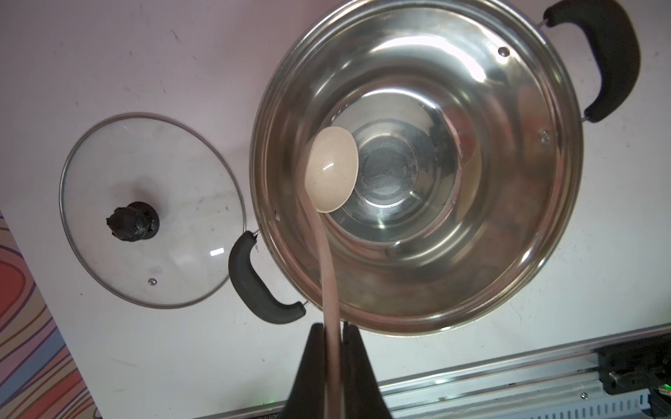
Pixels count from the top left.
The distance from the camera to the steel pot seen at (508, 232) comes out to 231 mm.
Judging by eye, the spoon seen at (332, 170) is 265 mm from the camera.
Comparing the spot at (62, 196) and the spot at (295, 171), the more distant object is the spot at (62, 196).
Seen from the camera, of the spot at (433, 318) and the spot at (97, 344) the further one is the spot at (97, 344).
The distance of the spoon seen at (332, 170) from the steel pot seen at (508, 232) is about 188 mm.
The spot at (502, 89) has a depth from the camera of 209 mm.
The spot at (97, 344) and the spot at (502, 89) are 611 mm apart.
